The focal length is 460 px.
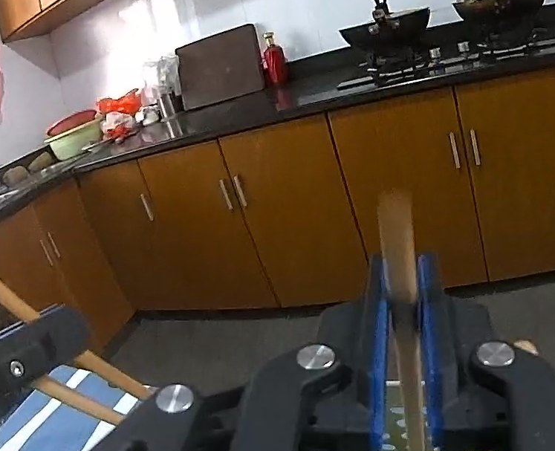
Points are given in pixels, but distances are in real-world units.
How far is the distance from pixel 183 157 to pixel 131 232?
0.46 metres

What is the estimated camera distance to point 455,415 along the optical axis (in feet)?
0.22

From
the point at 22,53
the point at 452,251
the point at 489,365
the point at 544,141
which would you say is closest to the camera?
the point at 489,365

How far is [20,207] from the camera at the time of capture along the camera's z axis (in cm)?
153.9

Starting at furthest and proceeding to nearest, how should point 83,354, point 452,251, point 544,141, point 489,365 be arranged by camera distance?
1. point 452,251
2. point 544,141
3. point 83,354
4. point 489,365

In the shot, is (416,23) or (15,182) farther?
(15,182)

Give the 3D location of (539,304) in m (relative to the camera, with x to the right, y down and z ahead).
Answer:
(0.795, 0.272, 1.244)

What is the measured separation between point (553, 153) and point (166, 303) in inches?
63.02

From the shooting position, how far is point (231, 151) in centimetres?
146.3

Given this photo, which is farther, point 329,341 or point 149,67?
point 149,67

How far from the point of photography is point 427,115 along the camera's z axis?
119.4 cm

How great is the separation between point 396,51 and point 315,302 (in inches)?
36.21

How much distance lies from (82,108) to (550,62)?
2.31m

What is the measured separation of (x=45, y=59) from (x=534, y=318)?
2657 mm

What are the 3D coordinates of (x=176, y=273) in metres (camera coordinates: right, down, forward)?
(-0.413, 0.199, 1.816)

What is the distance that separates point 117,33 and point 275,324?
5.207ft

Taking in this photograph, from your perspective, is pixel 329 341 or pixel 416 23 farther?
pixel 416 23

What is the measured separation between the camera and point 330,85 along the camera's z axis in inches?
57.18

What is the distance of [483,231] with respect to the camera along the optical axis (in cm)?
130.1

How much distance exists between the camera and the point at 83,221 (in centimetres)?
182.5

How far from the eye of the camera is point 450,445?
6.6 centimetres

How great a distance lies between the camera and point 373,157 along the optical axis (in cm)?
130.8

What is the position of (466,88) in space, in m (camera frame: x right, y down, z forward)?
(0.507, -0.372, 1.121)
